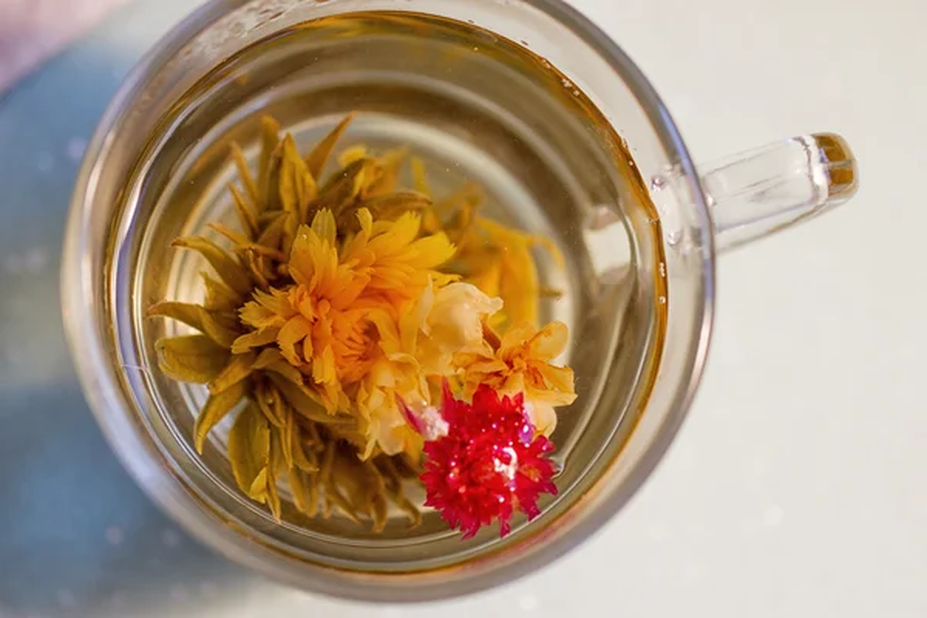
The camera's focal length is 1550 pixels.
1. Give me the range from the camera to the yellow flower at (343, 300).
8.2 inches
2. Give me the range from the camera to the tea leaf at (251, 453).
8.4 inches
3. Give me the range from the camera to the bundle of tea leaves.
8.3 inches
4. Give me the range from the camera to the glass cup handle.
8.2 inches
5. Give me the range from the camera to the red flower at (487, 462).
7.9 inches
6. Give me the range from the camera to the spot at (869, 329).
10.1 inches
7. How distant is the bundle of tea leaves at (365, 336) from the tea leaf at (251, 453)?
0.9 inches
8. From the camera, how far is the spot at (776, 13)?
10.0 inches
